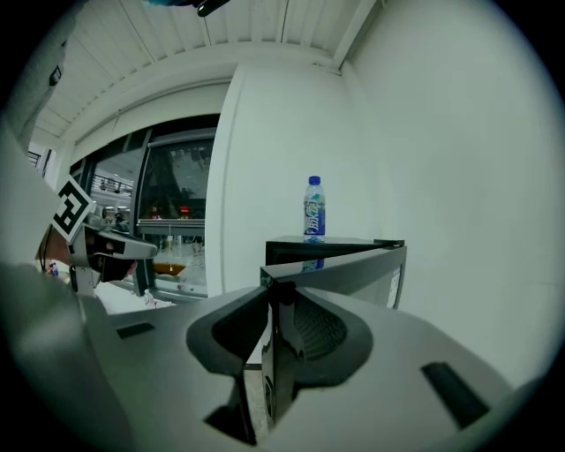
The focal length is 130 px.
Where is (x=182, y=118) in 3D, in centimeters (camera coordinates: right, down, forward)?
(-94.8, -97.0, 86.1)

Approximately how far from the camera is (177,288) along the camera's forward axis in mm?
1092

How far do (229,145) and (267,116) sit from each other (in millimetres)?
326

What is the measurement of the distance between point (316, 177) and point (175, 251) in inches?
52.89

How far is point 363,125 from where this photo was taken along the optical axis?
0.772m

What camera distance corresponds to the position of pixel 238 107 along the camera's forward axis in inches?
29.09

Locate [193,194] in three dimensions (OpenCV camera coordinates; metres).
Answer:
(-0.739, -0.233, 0.954)

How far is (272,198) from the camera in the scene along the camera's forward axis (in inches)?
28.93

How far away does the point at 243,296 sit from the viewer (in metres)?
0.086

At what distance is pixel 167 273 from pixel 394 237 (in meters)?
1.973

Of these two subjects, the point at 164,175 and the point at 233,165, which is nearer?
the point at 233,165

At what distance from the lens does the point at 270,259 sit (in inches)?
14.18

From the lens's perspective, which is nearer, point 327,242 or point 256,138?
point 327,242

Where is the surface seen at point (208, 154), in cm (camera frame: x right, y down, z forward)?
(-64.2, -58.7, 96.8)

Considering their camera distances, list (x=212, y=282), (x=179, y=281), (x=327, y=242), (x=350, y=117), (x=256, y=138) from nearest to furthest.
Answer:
1. (x=327, y=242)
2. (x=212, y=282)
3. (x=256, y=138)
4. (x=350, y=117)
5. (x=179, y=281)

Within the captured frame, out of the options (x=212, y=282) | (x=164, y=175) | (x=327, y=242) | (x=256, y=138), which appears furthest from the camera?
(x=164, y=175)

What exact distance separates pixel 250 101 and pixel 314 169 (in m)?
0.703

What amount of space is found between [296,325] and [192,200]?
1.172m

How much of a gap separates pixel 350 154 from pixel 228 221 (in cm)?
89.3

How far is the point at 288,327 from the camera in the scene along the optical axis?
0.104 meters

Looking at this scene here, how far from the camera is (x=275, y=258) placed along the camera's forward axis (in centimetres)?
35.8

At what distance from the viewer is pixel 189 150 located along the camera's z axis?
95.4 cm
